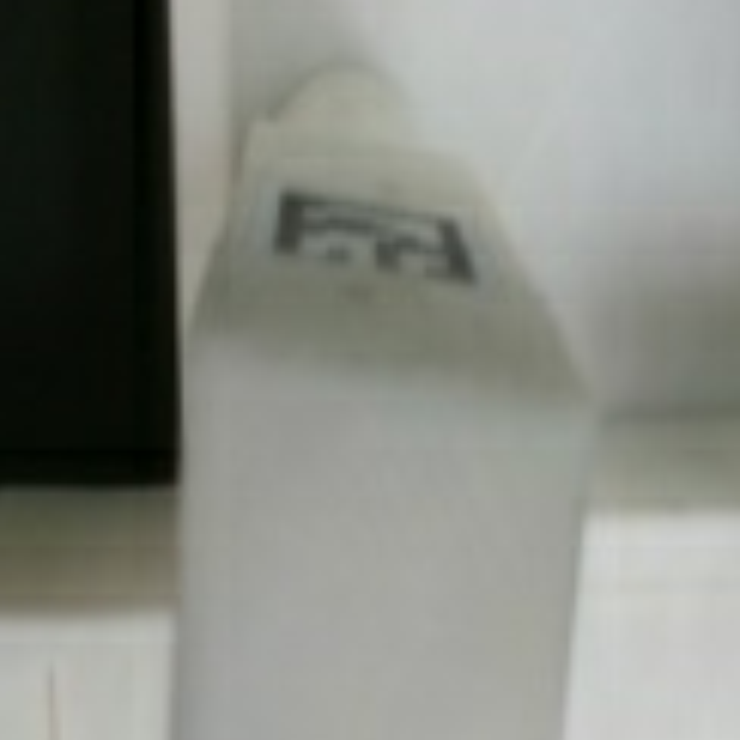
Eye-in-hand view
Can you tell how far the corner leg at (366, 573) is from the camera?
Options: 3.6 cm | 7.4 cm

7.4 cm

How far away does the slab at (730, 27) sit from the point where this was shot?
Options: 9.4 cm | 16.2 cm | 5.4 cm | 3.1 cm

16.2 cm

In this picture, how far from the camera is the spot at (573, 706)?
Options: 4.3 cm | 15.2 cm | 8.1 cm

15.2 cm

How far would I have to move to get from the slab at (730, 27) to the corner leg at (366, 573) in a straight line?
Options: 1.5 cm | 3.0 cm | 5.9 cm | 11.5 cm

11.5 cm

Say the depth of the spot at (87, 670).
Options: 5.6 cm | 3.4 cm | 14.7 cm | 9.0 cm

14.7 cm

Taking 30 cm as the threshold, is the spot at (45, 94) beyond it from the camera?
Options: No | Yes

No

